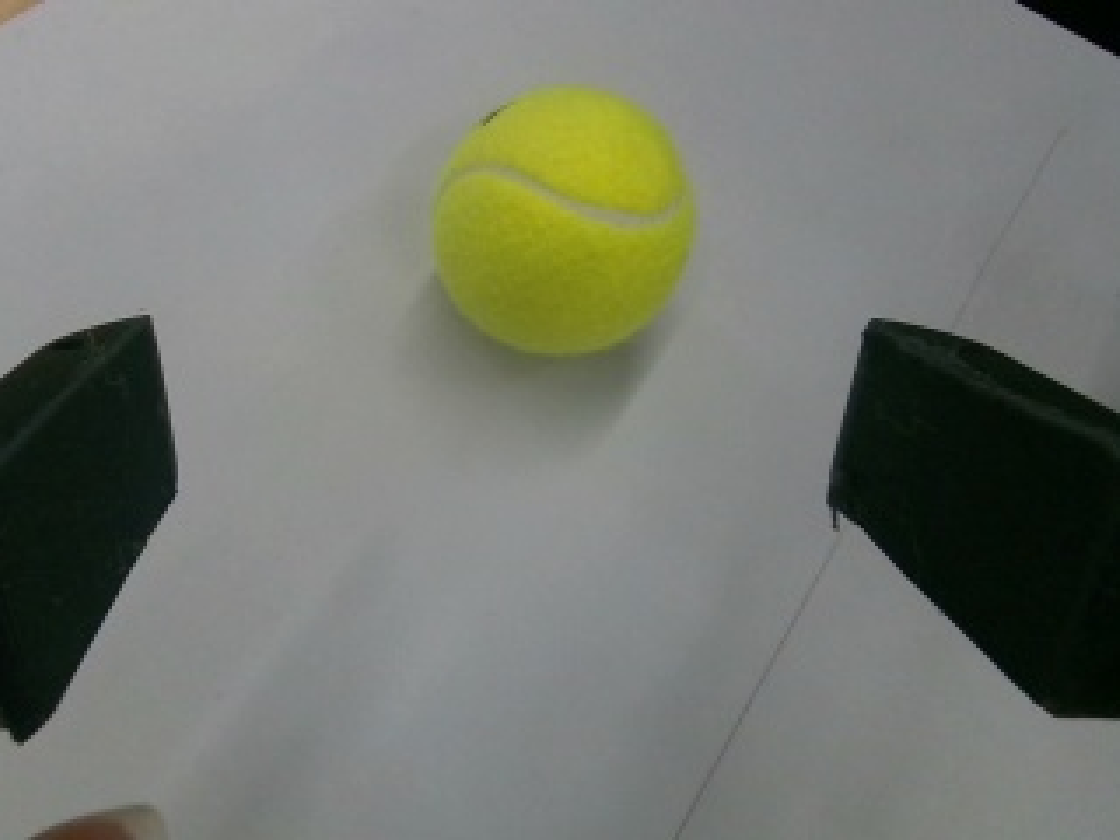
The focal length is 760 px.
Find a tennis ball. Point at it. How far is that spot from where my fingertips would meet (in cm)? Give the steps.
Where the fingertips would meet: pixel (488, 387), depth ≈ 10.8 cm
Tennis ball: pixel (561, 218), depth ≈ 16.8 cm
Forward = object depth − fingertip depth = 16.8 − 10.8 = 6.0 cm
Right of the fingertips ≈ 1.9 cm
Down from the fingertips ≈ -4.0 cm
Distance = √(forward² + right² + down²) = √(6.0² + 1.9² + (-4.0)²) = 7.5 cm
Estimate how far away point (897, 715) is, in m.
0.193
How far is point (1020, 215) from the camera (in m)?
0.272
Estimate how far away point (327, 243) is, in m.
0.226
